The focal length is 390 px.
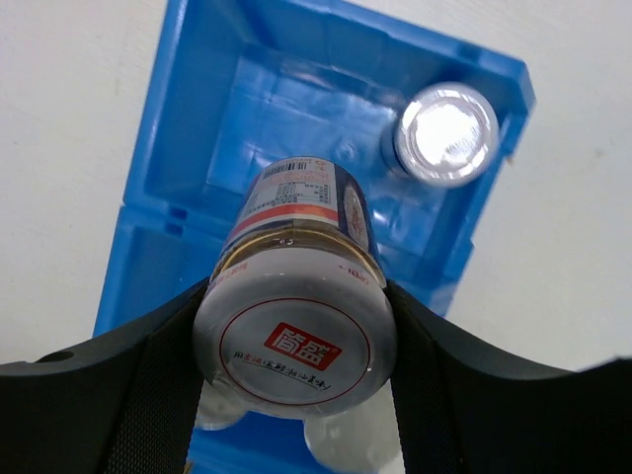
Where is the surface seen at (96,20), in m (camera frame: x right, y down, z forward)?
(-0.189, -0.191, 0.328)

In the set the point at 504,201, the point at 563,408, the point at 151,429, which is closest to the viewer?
the point at 563,408

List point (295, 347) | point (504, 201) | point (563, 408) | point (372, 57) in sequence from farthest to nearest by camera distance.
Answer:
1. point (504, 201)
2. point (372, 57)
3. point (295, 347)
4. point (563, 408)

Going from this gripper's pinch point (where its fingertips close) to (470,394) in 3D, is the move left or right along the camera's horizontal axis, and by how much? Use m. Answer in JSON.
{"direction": "right", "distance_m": 0.031}

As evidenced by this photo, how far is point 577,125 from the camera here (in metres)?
0.32

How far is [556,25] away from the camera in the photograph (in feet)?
1.01

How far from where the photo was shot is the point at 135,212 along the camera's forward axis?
0.24 m

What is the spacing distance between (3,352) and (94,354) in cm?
43.7

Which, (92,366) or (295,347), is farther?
(295,347)

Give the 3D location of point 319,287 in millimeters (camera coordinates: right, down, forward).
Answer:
(1, 12, 100)

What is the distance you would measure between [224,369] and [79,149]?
32.5cm

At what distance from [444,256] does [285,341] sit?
0.739 feet

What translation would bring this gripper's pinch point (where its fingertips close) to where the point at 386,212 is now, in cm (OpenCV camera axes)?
(6.8, -4.3, 19.2)

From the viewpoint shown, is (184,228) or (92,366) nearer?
(92,366)

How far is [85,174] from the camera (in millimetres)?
355

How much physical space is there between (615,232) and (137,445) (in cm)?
39.6

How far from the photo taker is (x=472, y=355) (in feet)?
0.25

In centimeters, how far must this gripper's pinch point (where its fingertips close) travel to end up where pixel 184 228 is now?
12.6

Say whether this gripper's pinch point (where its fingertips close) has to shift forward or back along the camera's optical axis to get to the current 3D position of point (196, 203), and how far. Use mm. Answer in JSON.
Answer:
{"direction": "forward", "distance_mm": 127}

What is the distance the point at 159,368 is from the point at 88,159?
331mm

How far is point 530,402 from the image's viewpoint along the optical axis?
48 mm

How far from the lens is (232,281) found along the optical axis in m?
0.10

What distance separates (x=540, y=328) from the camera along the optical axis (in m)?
0.36

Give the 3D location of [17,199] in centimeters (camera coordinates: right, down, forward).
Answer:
(-28.4, -4.1, 36.3)

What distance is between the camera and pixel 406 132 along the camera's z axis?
23.2cm

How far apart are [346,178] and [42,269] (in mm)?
355
